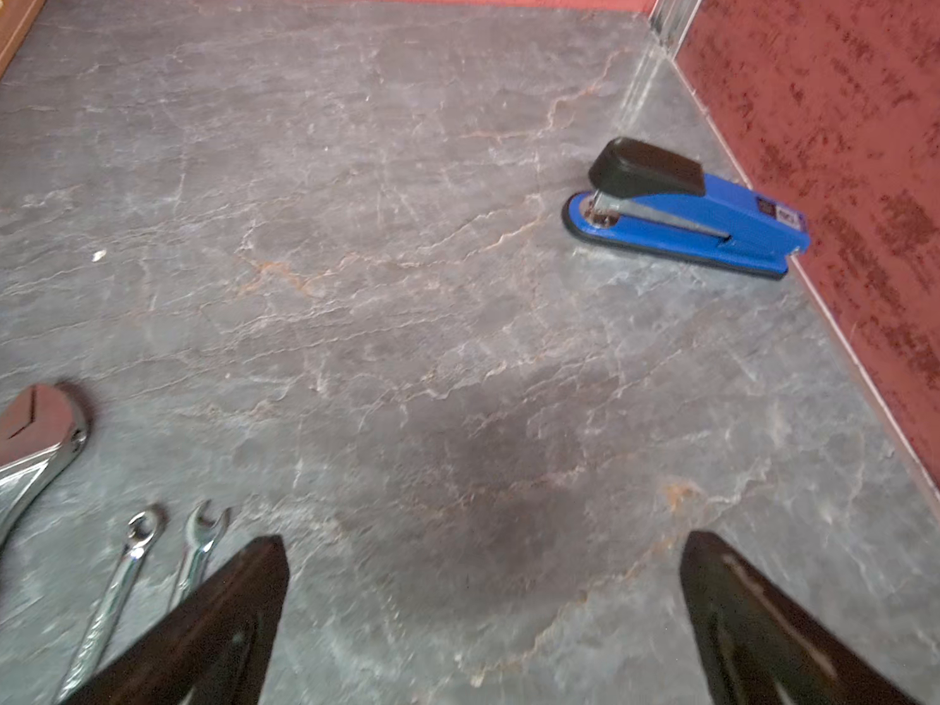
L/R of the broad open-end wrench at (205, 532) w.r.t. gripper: left
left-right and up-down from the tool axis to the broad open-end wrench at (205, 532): left 0.124 m, down 0.077 m
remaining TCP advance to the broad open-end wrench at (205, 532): 0.067 m
